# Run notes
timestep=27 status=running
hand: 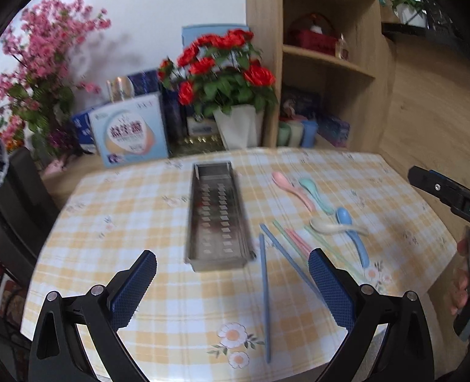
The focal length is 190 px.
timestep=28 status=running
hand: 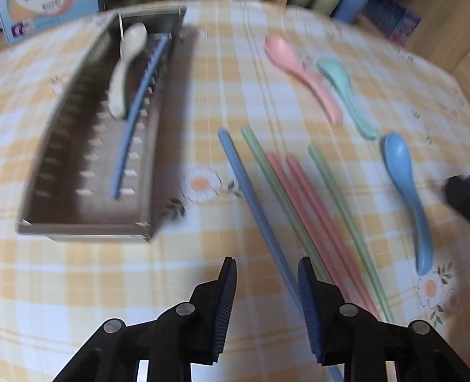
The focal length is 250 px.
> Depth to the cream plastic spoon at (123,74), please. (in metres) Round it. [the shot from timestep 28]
0.20 metres
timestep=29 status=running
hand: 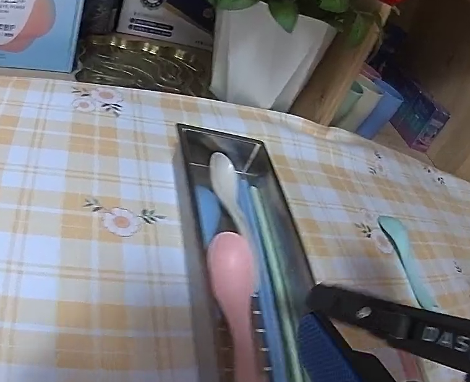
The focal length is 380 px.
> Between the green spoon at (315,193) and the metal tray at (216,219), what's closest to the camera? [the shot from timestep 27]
the metal tray
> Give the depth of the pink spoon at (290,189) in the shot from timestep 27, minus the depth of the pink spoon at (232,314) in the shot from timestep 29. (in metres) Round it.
0.18 metres
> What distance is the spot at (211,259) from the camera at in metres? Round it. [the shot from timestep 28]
0.16 metres
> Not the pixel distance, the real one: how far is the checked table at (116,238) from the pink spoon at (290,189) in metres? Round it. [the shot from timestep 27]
0.42 metres
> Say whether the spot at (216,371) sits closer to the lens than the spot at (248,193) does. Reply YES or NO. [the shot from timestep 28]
YES
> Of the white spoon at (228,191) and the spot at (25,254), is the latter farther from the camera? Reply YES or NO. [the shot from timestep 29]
NO
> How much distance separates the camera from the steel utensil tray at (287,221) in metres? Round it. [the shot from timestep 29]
0.33 metres
